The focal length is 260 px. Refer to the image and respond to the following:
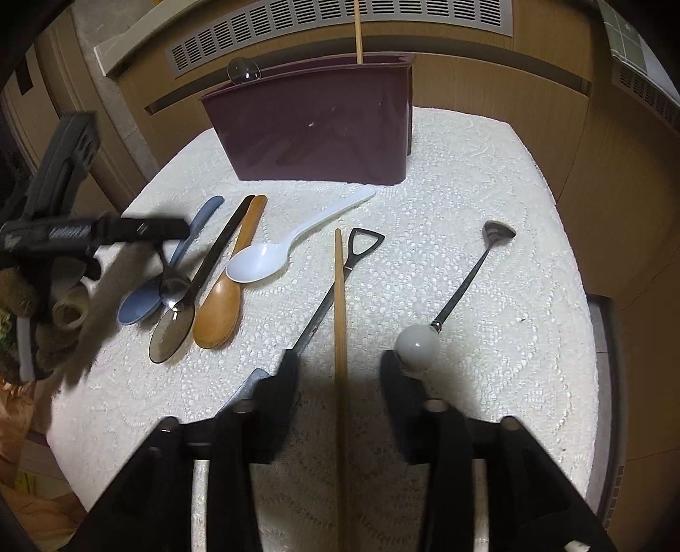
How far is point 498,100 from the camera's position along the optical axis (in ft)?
0.86

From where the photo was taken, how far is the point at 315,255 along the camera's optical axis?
0.17 metres

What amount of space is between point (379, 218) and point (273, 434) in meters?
0.16

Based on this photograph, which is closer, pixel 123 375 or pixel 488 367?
pixel 488 367

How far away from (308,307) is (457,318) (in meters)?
0.09

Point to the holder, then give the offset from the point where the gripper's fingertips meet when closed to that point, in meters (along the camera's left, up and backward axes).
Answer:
[314,127], offset (0.020, 0.163, -0.048)

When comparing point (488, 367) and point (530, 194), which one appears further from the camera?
point (530, 194)

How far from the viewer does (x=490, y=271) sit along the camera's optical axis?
14.7 centimetres

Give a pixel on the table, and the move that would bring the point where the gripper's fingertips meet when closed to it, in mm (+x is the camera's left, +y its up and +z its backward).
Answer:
(488, 263), offset (-97, 53, -21)

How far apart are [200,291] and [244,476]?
0.15 m

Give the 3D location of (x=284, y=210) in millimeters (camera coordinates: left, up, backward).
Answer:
(46, 64, -208)

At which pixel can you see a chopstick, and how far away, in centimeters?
(340, 306), 14.8 centimeters

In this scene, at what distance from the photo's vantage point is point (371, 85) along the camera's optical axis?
0.14 m

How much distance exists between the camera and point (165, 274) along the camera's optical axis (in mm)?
180

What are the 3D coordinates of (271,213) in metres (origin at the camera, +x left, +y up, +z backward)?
(0.057, 0.063, -0.209)

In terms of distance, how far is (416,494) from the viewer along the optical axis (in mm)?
88

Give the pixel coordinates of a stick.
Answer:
(358, 29)

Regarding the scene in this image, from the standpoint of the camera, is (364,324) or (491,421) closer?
(491,421)

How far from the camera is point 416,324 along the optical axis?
13.7cm

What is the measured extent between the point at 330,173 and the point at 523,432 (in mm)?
224

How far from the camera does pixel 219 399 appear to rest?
0.421ft

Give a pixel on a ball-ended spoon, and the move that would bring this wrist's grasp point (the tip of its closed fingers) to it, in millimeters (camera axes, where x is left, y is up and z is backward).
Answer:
[459, 294], offset (-70, 33, -13)
